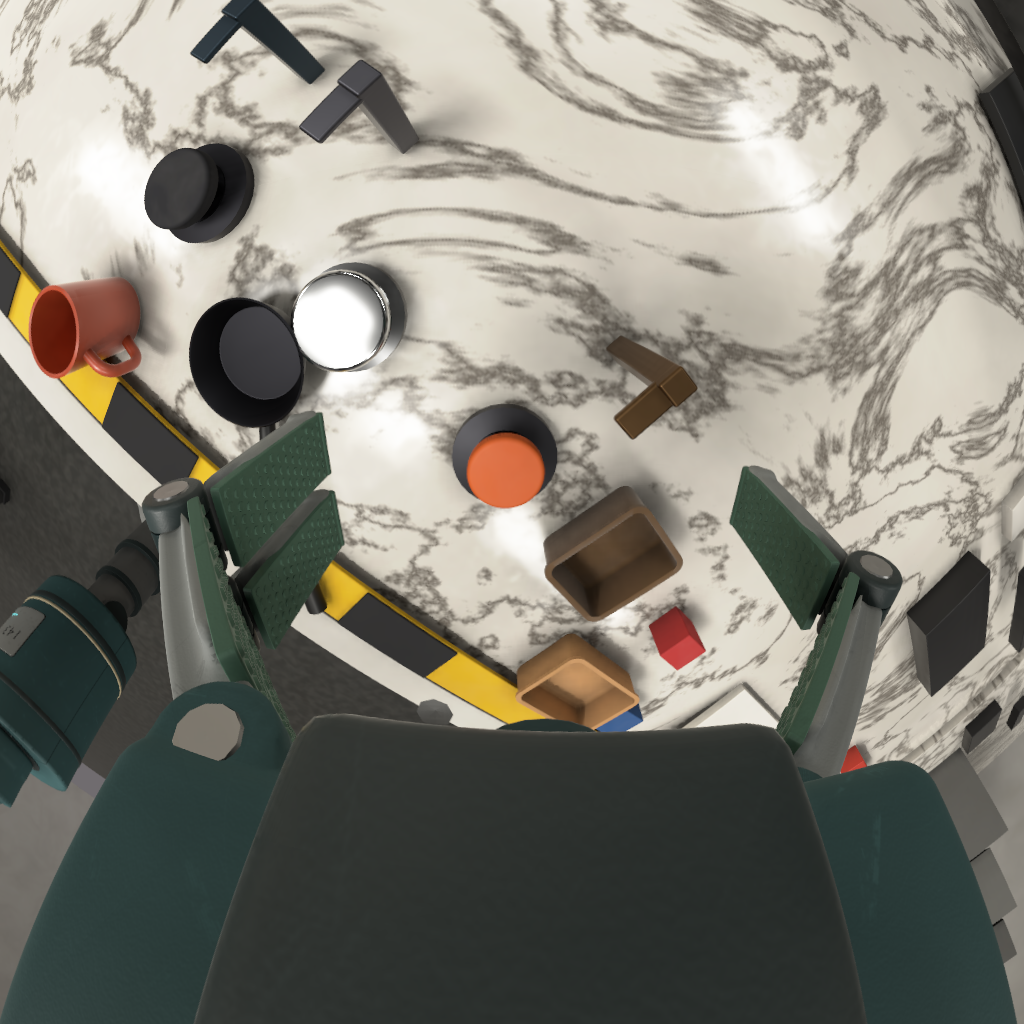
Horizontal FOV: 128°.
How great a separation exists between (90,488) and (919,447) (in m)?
2.154

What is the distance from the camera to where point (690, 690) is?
22.13 inches

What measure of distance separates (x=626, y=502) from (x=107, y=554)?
192.1 centimetres

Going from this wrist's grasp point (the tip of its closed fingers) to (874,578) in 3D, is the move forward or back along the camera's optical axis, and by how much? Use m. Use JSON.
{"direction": "back", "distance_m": 0.078}

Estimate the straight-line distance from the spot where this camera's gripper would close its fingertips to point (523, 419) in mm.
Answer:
195

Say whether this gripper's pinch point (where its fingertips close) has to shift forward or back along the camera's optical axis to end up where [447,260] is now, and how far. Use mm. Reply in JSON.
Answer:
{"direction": "forward", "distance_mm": 133}

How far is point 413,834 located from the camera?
0.059ft

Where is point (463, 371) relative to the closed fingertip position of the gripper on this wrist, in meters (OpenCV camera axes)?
(-0.048, -0.102, 0.177)

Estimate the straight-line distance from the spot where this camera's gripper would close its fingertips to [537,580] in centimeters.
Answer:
29.1

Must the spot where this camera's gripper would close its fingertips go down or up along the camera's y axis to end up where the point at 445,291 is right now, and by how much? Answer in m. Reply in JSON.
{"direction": "up", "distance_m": 0.159}

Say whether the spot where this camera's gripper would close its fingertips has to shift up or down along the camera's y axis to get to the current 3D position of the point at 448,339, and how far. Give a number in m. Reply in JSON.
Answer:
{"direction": "up", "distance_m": 0.125}

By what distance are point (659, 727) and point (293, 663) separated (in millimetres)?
1451

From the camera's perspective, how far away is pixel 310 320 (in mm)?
285

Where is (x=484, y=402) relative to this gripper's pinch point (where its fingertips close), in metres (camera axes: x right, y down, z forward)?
(-0.031, -0.079, 0.190)

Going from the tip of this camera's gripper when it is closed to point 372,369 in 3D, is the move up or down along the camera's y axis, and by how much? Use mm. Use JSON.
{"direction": "up", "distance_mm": 105}

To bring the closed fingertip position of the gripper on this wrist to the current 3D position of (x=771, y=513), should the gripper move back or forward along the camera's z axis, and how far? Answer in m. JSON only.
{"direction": "back", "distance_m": 0.032}

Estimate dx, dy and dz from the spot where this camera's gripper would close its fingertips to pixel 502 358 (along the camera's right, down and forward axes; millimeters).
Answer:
(-16, -111, 173)

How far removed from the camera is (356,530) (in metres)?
0.419

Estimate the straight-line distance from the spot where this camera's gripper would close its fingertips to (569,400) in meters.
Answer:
0.212

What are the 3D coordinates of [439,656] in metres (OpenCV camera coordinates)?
(-0.078, 0.156, 0.473)
